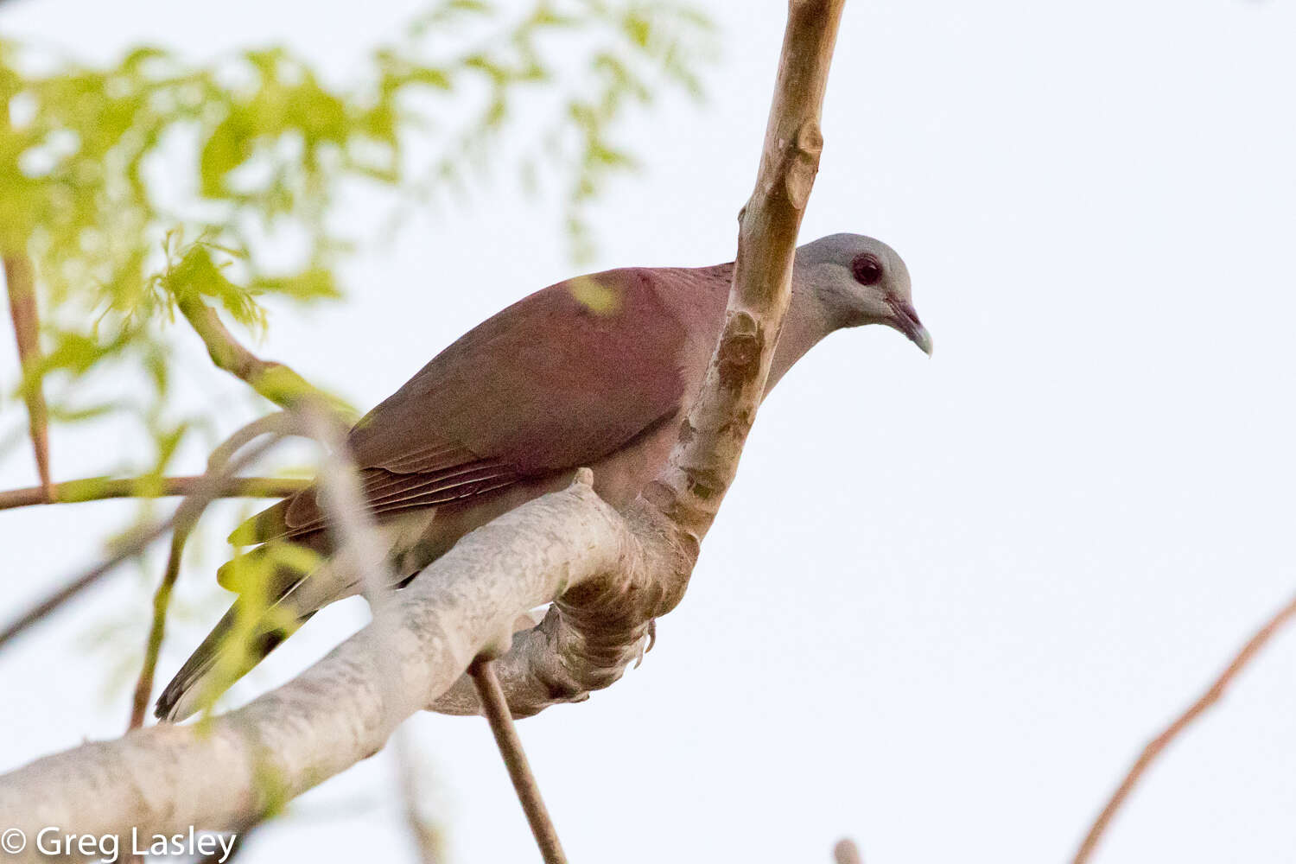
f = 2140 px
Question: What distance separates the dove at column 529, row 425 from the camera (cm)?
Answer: Somewhere near 62.9 centimetres.

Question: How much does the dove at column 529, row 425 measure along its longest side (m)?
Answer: around 0.255 metres

